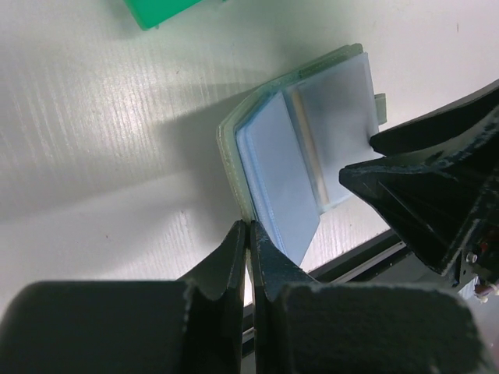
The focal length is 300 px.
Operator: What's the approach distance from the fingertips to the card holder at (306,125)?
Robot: 70 millimetres
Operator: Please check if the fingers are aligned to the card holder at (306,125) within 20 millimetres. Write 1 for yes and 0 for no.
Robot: 0
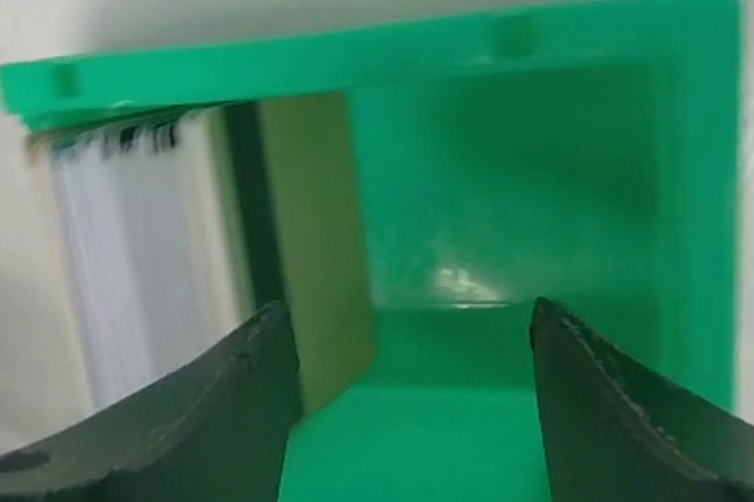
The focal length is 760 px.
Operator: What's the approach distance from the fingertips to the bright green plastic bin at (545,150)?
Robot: 64 millimetres
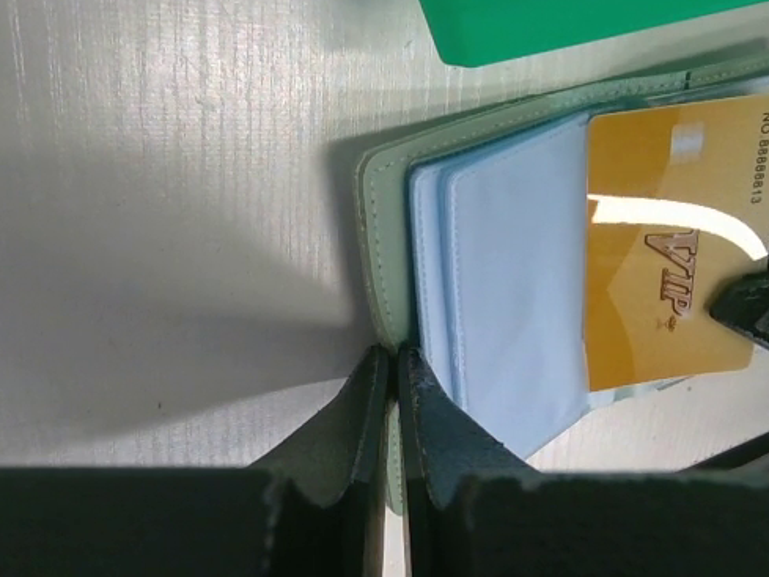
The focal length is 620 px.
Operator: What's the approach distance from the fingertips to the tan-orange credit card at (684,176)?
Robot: 47 millimetres
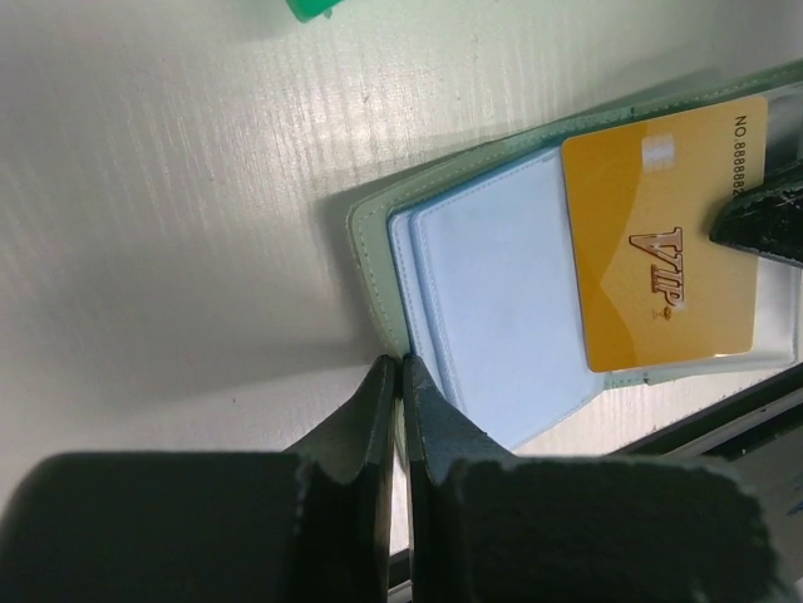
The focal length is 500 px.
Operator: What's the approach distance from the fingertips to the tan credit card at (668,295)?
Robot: 24 millimetres
